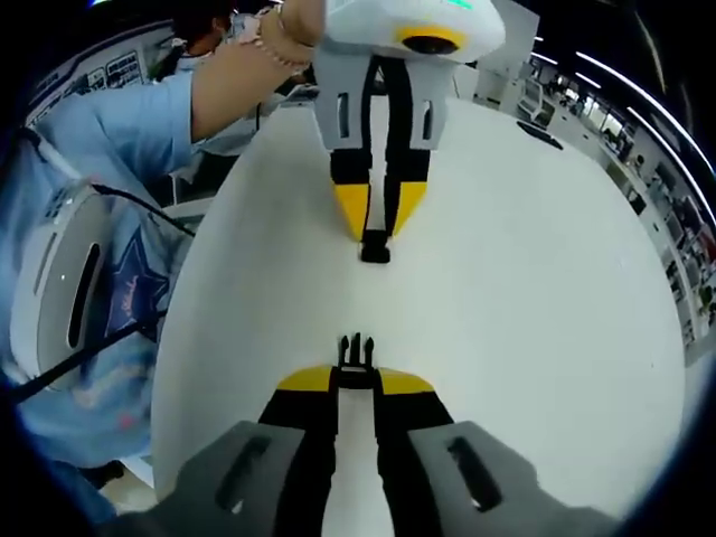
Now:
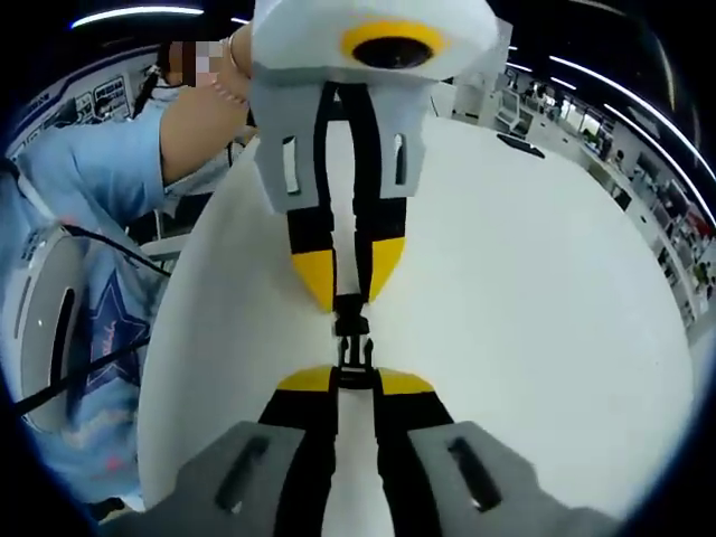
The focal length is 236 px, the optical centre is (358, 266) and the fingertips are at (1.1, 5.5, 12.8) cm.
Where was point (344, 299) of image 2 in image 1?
[371, 232]
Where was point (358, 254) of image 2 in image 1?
[386, 195]
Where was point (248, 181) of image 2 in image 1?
[285, 135]
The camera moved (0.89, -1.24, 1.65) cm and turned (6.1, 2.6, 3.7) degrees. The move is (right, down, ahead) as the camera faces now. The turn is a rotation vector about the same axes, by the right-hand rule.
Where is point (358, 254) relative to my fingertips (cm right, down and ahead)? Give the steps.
Same point in image 1: (386, 195)
Lens distortion: too large to triangulate
Estimated depth: about 14.0 cm
Right of the camera = (x - centre x) * depth / focal length = (358 - 358) * 14.0 / 236 = 0.0 cm
Down from the camera = (y - centre y) * depth / focal length = (254 - 266) * 14.0 / 236 = -0.7 cm
From the fingertips = (right, down, depth) - fingertips = (0.0, -0.7, 14.0) - (1.1, 5.5, 12.8) = (-1.1, -6.2, 1.2) cm
Between the fingers? no
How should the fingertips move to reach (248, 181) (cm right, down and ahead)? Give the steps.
Same point in image 1: (285, 135)
Lens distortion: too large to triangulate
Estimated depth: about 25.2 cm
Right of the camera: about -13.3 cm
Down from the camera: about -10.3 cm
From the fingertips = (right, down, depth) - fingertips = (-13.3, -10.3, 25.2) - (1.1, 5.5, 12.8) = (-14.4, -15.8, 12.4) cm
Between the fingers? no
